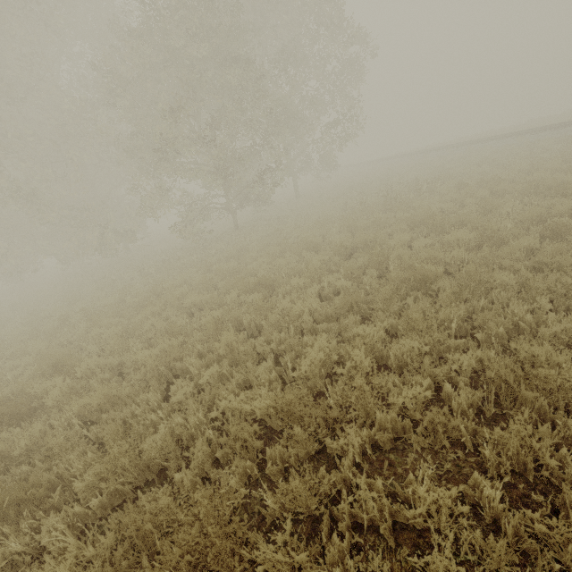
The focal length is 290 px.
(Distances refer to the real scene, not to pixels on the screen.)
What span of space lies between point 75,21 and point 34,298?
17162 mm

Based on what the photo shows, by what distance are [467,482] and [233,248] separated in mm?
11501

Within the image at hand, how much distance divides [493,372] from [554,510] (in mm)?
1229

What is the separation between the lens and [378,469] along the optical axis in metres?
3.23

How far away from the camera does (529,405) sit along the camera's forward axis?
2.94m

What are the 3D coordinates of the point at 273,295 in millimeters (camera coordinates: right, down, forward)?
(-373, 270, 8227)

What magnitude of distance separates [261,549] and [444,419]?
2.18m

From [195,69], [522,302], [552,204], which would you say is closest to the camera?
[522,302]

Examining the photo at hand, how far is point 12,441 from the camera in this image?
5027mm

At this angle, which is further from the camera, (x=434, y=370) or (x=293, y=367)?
(x=293, y=367)

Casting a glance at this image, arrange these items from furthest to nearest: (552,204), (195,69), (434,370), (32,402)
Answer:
(195,69)
(552,204)
(32,402)
(434,370)

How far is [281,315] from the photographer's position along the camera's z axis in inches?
263

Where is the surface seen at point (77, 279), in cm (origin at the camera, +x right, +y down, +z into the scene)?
(-1283, -41, 1758)

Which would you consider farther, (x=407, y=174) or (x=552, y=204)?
(x=407, y=174)

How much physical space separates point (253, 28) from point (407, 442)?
18.1 meters

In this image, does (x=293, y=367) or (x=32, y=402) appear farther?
(x=32, y=402)

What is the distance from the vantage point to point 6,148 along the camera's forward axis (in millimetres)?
14078

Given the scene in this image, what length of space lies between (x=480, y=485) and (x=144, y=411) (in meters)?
4.91

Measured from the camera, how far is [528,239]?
652 centimetres

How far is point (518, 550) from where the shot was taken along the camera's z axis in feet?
7.72

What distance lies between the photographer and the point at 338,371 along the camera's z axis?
4219 millimetres

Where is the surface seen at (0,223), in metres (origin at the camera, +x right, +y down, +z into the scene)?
(-19.69, -4.28, 19.72)

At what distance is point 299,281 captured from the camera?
7430mm
